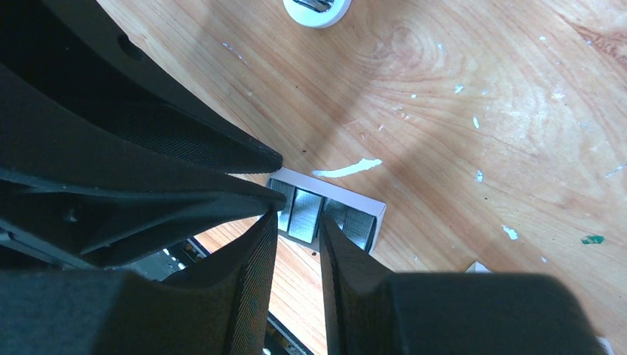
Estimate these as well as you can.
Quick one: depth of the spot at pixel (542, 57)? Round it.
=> About 4 inches.
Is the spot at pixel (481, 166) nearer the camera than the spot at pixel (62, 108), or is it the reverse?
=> The spot at pixel (62, 108).
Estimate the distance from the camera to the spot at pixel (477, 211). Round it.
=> About 5 inches.
